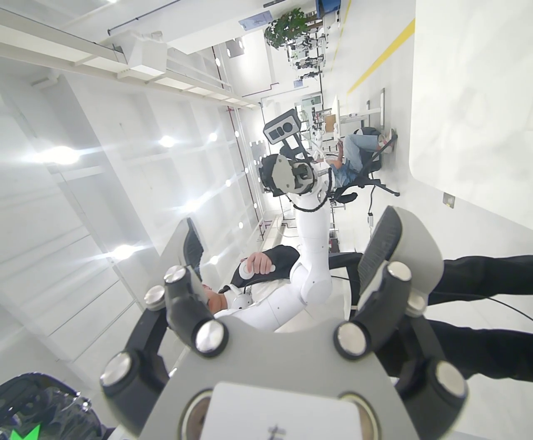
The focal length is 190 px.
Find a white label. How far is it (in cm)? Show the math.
Location: (241, 411)
Edges: (207, 411), (357, 411)
Size in the image = 357 − 207 = 150 px
Actual size ≈ 3.8 cm
Distance from the camera = focal length × actual size / size in the image = 190 × 3.8 / 150 = 4.8 cm
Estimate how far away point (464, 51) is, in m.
0.293
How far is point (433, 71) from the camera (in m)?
0.372
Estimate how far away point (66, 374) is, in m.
3.307
